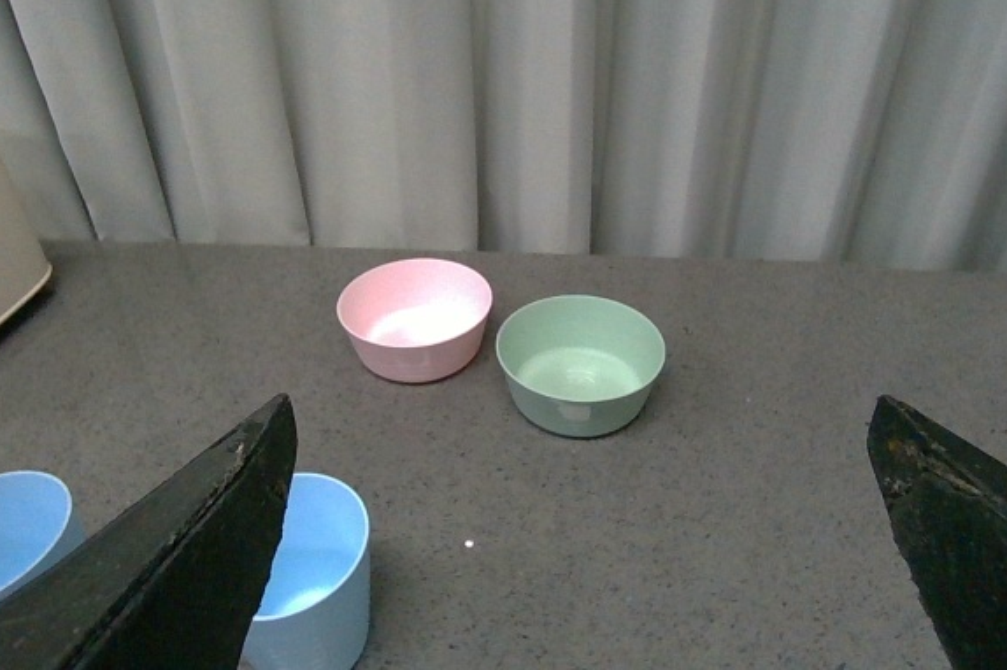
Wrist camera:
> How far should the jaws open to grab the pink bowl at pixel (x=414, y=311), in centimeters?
11.4
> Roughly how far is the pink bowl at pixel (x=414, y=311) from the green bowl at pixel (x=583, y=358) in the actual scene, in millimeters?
154
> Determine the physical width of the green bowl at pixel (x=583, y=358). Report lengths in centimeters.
11.5
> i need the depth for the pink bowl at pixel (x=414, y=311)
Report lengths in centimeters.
60.2
